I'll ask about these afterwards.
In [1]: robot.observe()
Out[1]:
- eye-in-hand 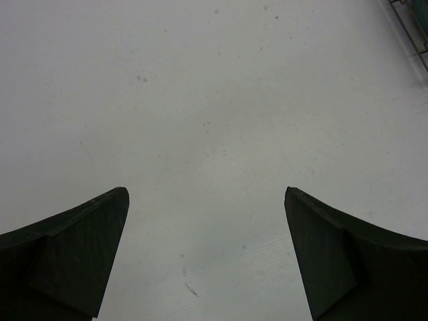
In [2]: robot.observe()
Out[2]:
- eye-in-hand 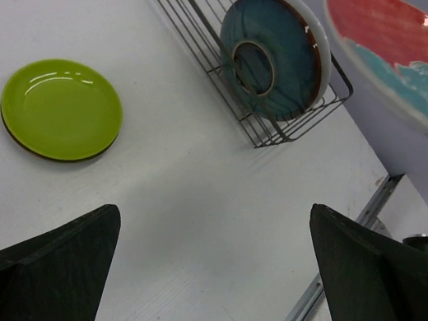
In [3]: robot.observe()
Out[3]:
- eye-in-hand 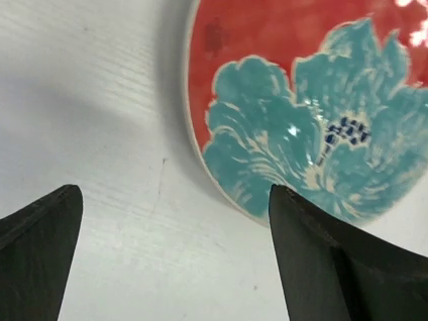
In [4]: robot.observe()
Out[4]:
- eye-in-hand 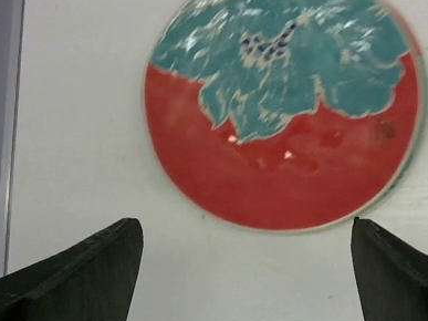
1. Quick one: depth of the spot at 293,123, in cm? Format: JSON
{"estimate_cm": 34}
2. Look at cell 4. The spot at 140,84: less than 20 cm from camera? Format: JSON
{"estimate": false}
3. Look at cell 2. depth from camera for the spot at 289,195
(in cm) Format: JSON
{"estimate_cm": 63}
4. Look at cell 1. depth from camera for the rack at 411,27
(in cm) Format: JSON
{"estimate_cm": 47}
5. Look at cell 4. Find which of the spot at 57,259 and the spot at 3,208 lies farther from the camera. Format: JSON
{"estimate": "spot at 3,208"}
